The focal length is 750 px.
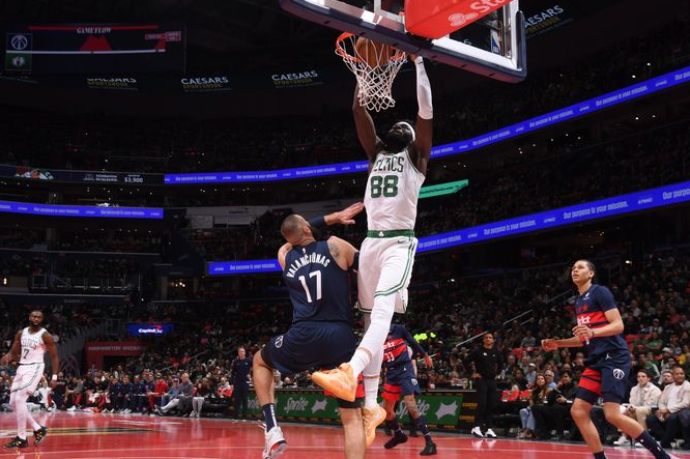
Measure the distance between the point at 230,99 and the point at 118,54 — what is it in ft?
38.3

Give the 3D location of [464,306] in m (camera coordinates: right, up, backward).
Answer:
(4.89, -3.13, -30.45)

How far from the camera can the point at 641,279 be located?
24094 mm

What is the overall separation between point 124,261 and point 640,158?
28.3m

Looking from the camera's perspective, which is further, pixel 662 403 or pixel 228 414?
pixel 228 414

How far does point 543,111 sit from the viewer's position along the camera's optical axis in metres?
31.4

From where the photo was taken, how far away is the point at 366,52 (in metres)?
7.50

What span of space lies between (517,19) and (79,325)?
1454 inches

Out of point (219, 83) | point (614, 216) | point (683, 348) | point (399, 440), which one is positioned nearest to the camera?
point (399, 440)

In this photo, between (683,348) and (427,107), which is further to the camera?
(683,348)

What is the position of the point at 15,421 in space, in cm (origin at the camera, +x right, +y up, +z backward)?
(-845, -491, -1910)

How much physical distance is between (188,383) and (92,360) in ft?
58.5

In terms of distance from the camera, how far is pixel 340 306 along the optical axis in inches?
227

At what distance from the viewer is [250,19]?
3858 cm

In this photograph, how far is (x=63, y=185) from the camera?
43710 mm

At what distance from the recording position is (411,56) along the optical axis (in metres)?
7.16

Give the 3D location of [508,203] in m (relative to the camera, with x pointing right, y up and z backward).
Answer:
(6.92, 1.10, -31.62)

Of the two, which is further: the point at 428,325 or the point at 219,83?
the point at 219,83

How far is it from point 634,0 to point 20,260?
34.4 meters

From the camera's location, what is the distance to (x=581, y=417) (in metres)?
7.31

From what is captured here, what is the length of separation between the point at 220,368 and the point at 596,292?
74.8ft

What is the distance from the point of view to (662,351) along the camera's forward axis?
17.1 metres

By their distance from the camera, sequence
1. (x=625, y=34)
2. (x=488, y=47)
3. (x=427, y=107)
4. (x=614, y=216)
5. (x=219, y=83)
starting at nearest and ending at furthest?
(x=427, y=107), (x=488, y=47), (x=614, y=216), (x=625, y=34), (x=219, y=83)
